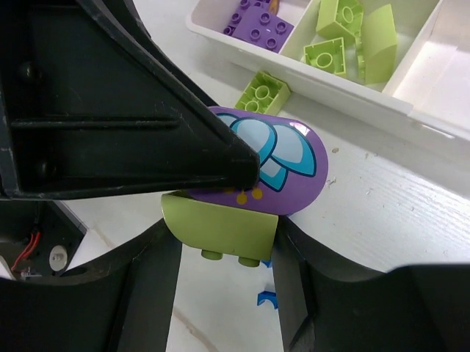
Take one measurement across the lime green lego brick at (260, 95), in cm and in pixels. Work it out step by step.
Real size ≈ 3.6 cm
Endpoints: (247, 87), (280, 108)
Apparent size = sqrt((280 - 247)^2 + (108 - 87)^2) = 39 px
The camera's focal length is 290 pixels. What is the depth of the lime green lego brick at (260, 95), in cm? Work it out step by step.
Distance from the camera = focal length * real size / apparent size = 290 * 3.6 / 39 = 26.8 cm
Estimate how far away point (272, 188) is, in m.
0.114
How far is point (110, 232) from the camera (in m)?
0.326
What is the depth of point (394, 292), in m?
0.036
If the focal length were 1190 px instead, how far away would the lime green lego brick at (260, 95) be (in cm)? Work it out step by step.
Distance from the camera = focal length * real size / apparent size = 1190 * 3.6 / 39 = 109.8 cm
